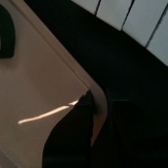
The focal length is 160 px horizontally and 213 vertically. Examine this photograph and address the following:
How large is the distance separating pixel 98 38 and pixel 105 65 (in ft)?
0.074

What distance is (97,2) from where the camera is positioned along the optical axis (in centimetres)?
13.7

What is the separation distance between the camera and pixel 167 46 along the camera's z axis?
0.419ft

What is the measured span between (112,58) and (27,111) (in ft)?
0.356

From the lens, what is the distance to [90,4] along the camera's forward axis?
138mm

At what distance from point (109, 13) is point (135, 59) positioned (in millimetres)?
50

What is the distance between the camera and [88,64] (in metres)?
0.174

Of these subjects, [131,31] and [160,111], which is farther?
[160,111]

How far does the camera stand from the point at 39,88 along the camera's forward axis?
183 millimetres

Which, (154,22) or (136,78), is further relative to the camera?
(136,78)

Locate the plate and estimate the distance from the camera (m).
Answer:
(22, 102), 0.191 m

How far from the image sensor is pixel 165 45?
0.128 meters

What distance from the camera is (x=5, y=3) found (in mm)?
168

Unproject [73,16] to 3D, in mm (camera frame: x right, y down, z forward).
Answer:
(-11, -52, 168)

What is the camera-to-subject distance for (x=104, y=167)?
0.636 ft

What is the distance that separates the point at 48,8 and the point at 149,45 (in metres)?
0.107

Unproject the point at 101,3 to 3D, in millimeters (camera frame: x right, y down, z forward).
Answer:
(15, -51, 136)
